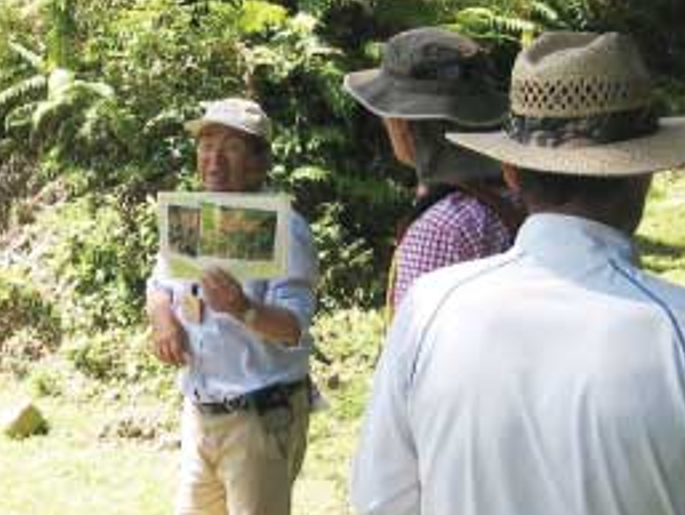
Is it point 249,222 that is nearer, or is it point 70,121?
point 249,222

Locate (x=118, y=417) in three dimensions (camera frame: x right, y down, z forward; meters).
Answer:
(-1.35, 0.96, 8.81)

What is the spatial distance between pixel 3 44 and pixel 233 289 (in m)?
6.31

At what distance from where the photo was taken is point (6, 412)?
8.75m

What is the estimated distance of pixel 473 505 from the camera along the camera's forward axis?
255 cm

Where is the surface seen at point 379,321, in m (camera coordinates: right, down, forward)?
(0.24, 0.42, 9.84)

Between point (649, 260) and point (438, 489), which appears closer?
point (438, 489)

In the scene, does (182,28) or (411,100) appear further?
(182,28)

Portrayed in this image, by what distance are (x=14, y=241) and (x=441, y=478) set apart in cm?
808

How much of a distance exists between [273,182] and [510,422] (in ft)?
25.0

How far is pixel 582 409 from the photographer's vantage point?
97.0 inches

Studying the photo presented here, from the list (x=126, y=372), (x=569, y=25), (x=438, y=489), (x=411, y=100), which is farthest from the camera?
(x=569, y=25)

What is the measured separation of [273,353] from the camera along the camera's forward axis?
5.15 m

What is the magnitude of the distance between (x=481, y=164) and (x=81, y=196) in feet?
20.9

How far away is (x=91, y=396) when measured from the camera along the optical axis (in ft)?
29.9

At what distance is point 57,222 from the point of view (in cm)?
1004

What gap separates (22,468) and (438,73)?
15.0 feet

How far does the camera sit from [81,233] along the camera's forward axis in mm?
9832

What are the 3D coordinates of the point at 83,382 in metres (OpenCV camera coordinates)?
(-1.63, 0.79, 9.22)

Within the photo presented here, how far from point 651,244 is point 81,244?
4258 millimetres

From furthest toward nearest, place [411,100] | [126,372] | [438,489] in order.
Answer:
[126,372], [411,100], [438,489]

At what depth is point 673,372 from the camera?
2451mm

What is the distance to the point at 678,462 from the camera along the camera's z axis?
248cm
